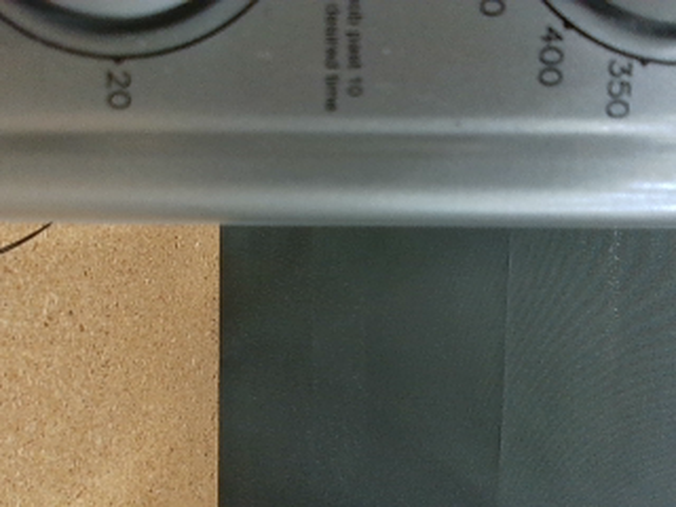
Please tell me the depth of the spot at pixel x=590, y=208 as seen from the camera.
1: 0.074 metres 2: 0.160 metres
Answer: 1: 0.074 metres
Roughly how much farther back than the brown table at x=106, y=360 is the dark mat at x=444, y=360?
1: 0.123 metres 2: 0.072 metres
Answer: 1: 0.123 metres
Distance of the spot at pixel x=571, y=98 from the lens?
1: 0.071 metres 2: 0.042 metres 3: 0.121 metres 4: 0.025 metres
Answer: 1: 0.071 metres
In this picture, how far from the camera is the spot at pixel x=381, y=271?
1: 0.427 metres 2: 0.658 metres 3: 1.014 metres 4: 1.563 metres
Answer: 1: 0.427 metres
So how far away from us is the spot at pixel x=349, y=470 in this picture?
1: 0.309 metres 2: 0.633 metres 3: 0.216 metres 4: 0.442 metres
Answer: 4: 0.442 metres
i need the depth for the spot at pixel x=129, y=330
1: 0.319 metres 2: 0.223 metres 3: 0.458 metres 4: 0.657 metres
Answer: 1: 0.319 metres
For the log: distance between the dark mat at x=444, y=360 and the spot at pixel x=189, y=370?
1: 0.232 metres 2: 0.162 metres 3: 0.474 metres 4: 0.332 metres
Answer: 2: 0.162 metres
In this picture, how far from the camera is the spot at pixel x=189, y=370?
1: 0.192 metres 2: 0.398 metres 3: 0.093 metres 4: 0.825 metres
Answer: 2: 0.398 metres
